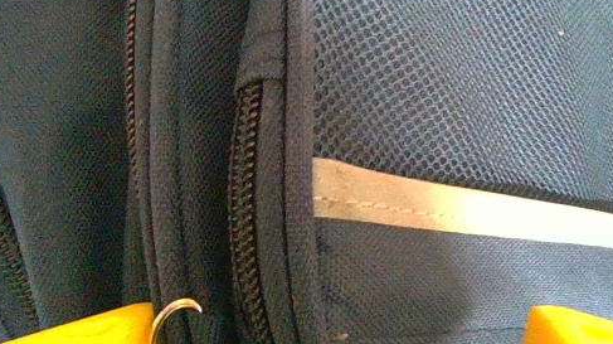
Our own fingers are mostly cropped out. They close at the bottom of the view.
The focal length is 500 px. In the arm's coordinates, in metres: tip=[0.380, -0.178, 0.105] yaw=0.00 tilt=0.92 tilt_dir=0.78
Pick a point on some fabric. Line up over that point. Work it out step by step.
Fabric: at (446, 93)
Going straight down, the gripper lands at: (349, 328)
Error right in the image ≈ 0.013 m
Error up in the image ≈ 0.045 m
Image right, in the arm's axes = (cos(yaw), sin(yaw)) = (cos(0.00), sin(0.00)) = (1.000, 0.000)
Image up, in the arm's axes = (-sin(yaw), cos(yaw)) = (0.000, 1.000)
Move = error right * image right + error up * image up = 0.013 * (1.000, 0.000) + 0.045 * (0.000, 1.000) = (0.013, 0.045) m
New position = tip + move = (0.380, -0.178) + (0.013, 0.045) = (0.393, -0.133) m
Length of the move = sqrt(0.013^2 + 0.045^2) = 0.047 m
Lined up already (within 0.02 m)? 0.047 >= 0.02, so no
